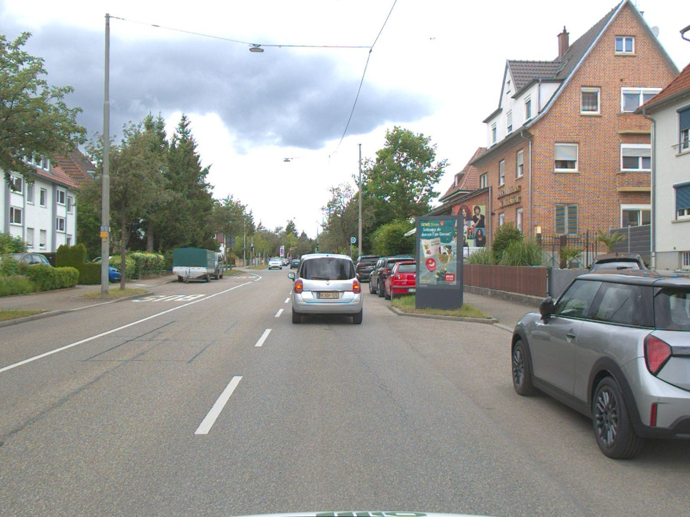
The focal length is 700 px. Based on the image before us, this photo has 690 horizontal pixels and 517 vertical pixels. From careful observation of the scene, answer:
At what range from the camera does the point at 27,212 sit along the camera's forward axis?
44.8 m

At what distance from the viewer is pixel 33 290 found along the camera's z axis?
27024 millimetres

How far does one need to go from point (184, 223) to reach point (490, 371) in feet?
177

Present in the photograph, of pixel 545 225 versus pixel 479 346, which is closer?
pixel 479 346

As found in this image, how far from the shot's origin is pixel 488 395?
7769 millimetres

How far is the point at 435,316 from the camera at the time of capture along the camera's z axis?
18.2 metres

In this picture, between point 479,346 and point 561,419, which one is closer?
point 561,419

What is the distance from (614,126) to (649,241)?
938 cm

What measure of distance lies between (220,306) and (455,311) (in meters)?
7.40

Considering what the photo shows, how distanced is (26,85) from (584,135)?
29.1 m

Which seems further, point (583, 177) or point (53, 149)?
point (583, 177)

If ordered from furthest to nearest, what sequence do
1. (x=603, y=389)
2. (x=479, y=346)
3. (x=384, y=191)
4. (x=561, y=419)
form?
1. (x=384, y=191)
2. (x=479, y=346)
3. (x=561, y=419)
4. (x=603, y=389)

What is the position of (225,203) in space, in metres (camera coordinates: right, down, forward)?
(-11.46, -5.02, 66.45)

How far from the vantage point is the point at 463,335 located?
14.2 metres

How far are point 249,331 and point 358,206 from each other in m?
59.0

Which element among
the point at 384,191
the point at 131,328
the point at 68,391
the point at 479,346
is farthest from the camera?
the point at 384,191

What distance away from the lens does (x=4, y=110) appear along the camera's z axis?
16.2 meters

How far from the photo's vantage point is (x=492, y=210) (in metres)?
44.7

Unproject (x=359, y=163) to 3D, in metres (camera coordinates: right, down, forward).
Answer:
(1.40, -8.82, 67.81)

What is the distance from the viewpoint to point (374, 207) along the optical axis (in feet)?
213

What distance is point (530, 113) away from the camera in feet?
127

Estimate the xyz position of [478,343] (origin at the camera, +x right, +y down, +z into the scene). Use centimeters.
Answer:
(246, 149, 1286)

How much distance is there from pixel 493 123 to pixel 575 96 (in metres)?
9.82
